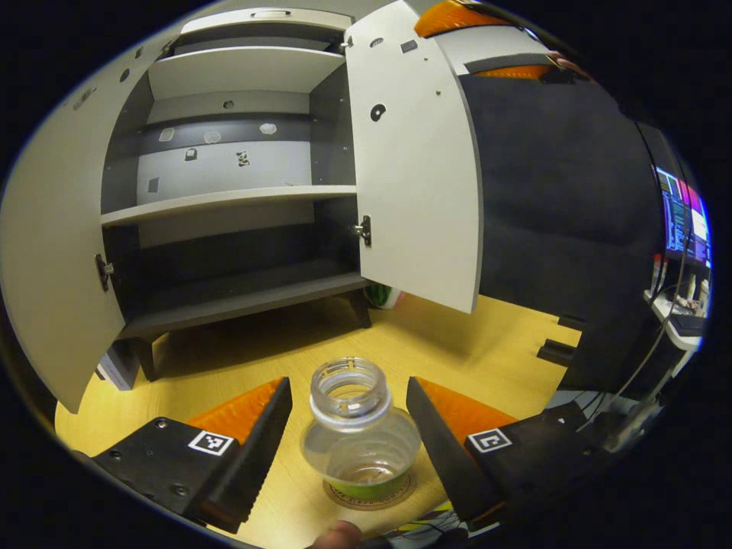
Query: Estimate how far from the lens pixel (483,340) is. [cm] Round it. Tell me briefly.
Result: Around 43 cm.
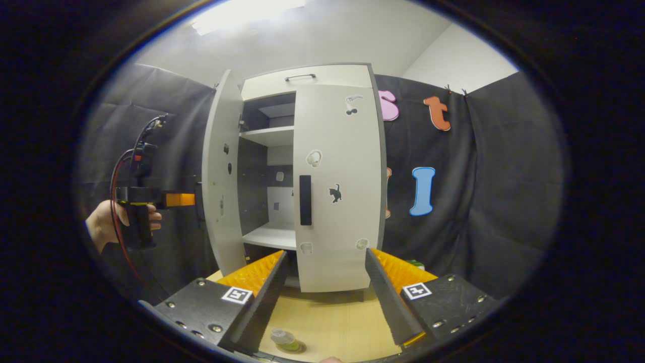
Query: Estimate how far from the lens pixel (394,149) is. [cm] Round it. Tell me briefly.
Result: Around 80 cm.
